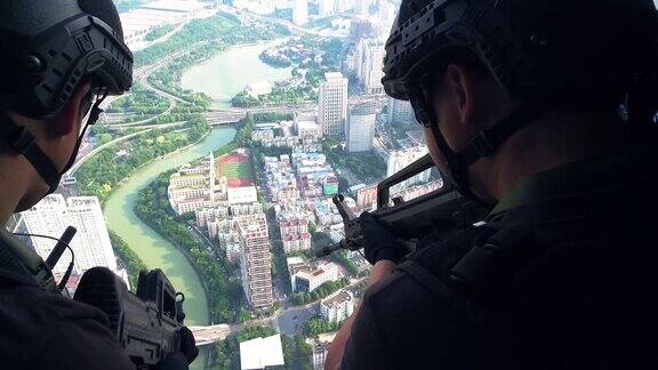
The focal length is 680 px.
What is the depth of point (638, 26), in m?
0.824
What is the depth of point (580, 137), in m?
0.802
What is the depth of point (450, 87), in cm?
90.5
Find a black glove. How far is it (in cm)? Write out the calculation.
Position in the image: (379, 240)
Opposite edges: (361, 214), (394, 262)
Apparent size = √((394 - 361)² + (262 - 214)²) = 58 px
Actual size ≈ 11.7 cm
Depth = focal length · actual size / apparent size = 680 · 11.7 / 58 = 137.2 cm
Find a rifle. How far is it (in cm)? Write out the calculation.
Position in the image: (411, 214)
Opposite edges: (315, 252), (487, 207)
Apparent size = √((487 - 315)² + (252 - 207)²) = 178 px
Actual size ≈ 39.2 cm
Depth = focal length · actual size / apparent size = 680 · 39.2 / 178 = 149.8 cm
